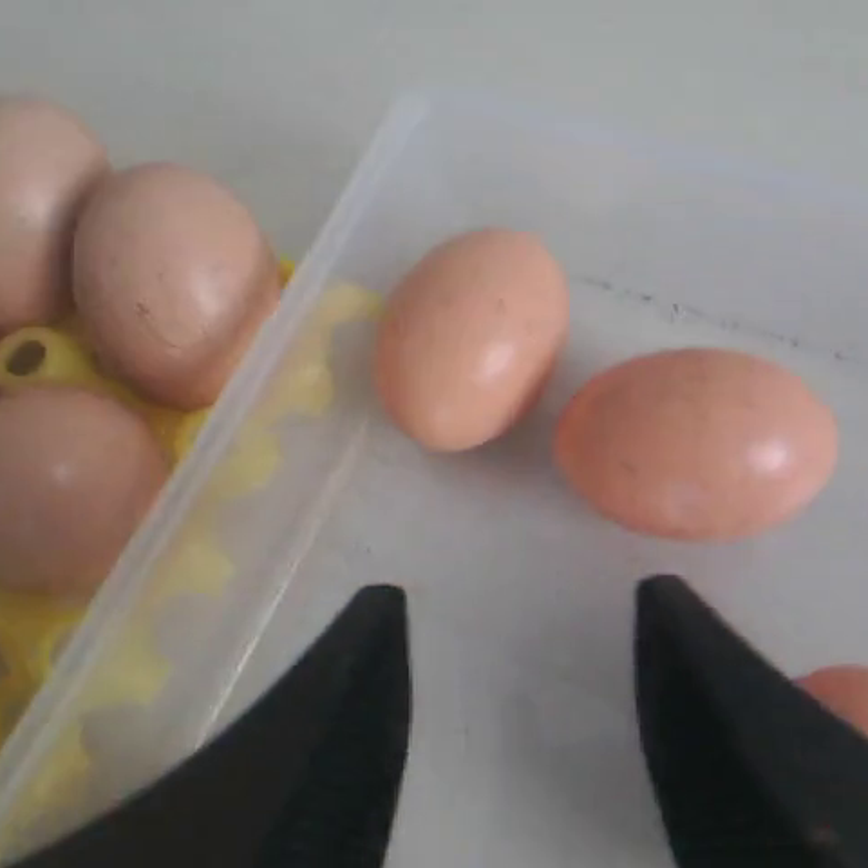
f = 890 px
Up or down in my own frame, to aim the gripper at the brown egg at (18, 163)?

up

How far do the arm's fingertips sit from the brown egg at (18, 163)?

149 millimetres

